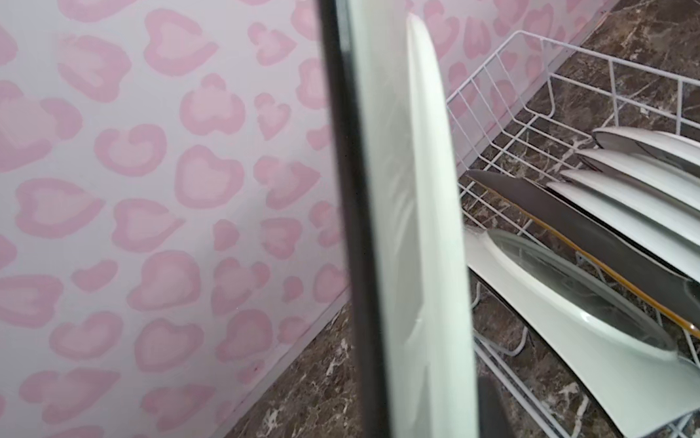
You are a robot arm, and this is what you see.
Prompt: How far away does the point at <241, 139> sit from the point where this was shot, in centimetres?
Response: 53.2 cm

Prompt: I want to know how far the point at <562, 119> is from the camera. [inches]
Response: 23.2 in

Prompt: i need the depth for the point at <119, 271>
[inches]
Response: 21.3 in

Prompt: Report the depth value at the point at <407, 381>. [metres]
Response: 0.070 m

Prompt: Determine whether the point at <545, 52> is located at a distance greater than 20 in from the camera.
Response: yes

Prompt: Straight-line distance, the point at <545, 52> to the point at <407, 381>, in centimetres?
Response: 71.9 cm

